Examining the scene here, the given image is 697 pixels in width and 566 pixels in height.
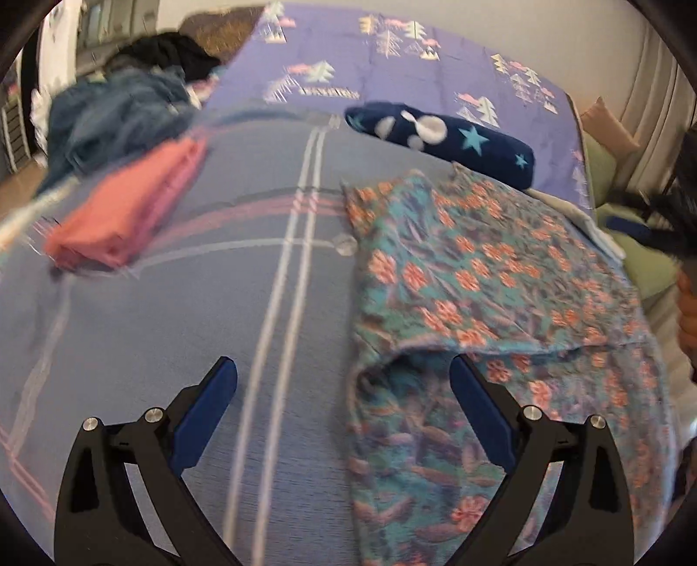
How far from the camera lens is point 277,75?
66.2 cm

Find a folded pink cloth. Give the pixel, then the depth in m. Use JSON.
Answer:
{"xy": [126, 218], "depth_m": 0.224}

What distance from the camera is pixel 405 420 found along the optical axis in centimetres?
10.2

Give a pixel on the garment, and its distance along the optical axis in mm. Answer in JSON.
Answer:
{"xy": [479, 283], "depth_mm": 176}

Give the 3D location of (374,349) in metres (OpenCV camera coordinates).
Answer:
(0.013, 0.030, 0.122)

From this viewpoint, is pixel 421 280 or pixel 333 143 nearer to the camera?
pixel 421 280

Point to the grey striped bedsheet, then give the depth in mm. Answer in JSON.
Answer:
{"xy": [174, 327], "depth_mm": 139}

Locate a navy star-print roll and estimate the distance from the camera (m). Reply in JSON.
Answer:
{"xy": [440, 139], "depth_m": 0.398}

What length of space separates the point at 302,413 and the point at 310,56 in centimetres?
104.8

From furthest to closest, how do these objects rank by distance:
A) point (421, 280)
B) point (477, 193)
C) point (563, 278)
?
point (477, 193) > point (563, 278) > point (421, 280)

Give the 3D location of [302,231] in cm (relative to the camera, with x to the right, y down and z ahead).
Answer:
(-3.2, -3.7, 18.8)

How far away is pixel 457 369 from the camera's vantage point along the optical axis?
0.339 ft

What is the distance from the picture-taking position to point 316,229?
7.55 inches

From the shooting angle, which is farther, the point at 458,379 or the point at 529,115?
the point at 529,115

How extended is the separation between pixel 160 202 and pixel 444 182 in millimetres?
354

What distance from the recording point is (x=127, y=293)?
0.575ft

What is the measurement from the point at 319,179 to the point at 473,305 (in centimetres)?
18.1

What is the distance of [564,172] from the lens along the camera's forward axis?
728mm

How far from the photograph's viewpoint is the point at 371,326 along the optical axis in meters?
0.133

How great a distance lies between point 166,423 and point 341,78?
92.7 centimetres

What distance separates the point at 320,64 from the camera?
0.688 m
